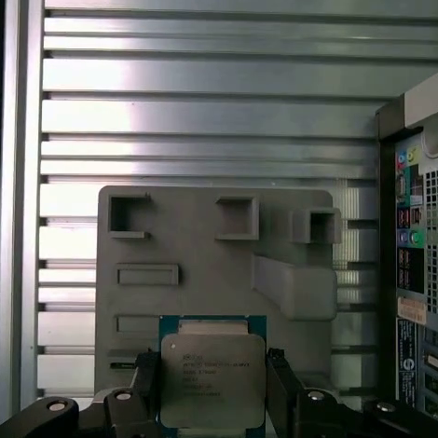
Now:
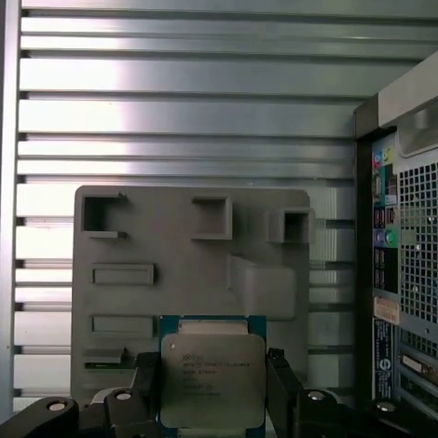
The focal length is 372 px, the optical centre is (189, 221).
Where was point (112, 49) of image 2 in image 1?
[131, 50]
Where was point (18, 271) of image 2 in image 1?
[41, 271]
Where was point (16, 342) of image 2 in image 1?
[39, 342]
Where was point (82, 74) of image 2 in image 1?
[105, 74]
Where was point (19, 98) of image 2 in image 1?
[42, 98]
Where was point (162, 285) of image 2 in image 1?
[187, 286]
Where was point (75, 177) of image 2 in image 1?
[98, 177]
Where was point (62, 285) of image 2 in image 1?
[86, 285]
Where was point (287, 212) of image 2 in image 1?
[313, 212]
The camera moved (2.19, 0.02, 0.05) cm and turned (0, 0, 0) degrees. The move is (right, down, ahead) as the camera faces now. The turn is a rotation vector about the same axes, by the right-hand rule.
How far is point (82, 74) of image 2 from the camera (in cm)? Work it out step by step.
In image 1: (105, 74)
Lens distortion: small
Corrected for the turn = (105, 74) rotated by (0, 0, 0) degrees = (105, 74)
Parallax in x = 105 − 82 = 23 px
Pixels from centre = 105 − 189 = -84 px
Depth = (focal length × move right − pixels from centre × move ahead) / parallax = (372 × 2.19 − (-84) × 0.05) / 23 = (814.68 − (-4.2)) / 23 = 818.88 / 23 = 35.6 cm
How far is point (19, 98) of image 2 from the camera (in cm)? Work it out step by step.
In image 1: (42, 98)
Lens distortion: small
Corrected for the turn = (42, 98) rotated by (0, 0, 0) degrees = (42, 98)
Parallax in x = 42 − 19 = 23 px
Pixels from centre = 42 − 189 = -147 px
Depth = (focal length × move right − pixels from centre × move ahead) / parallax = (372 × 2.19 − (-147) × 0.05) / 23 = (814.68 − (-7.35)) / 23 = 822.03 / 23 = 35.7 cm
